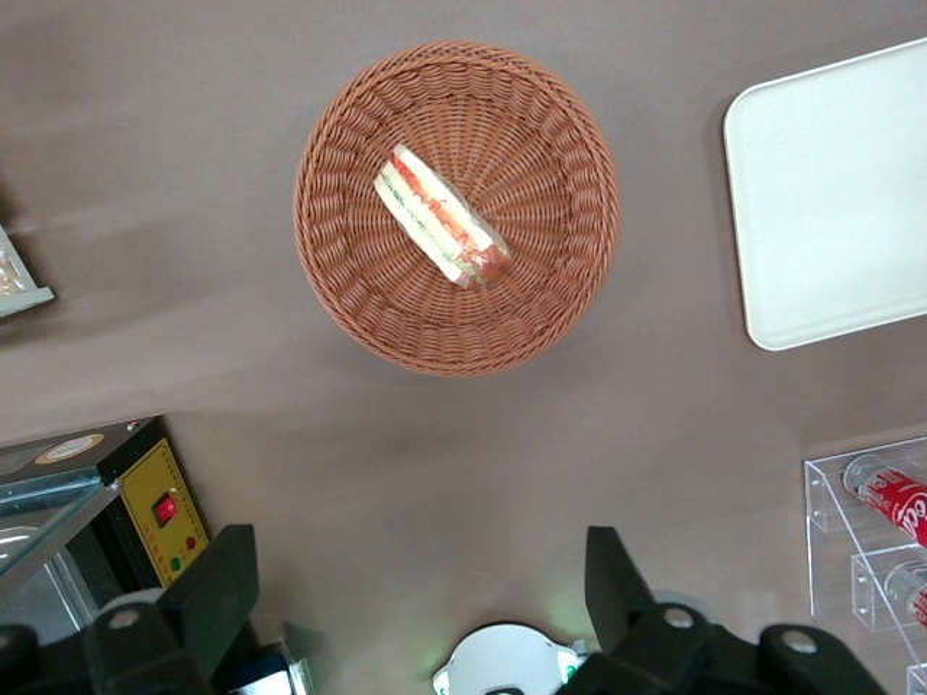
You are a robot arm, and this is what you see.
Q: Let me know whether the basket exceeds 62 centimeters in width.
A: No.
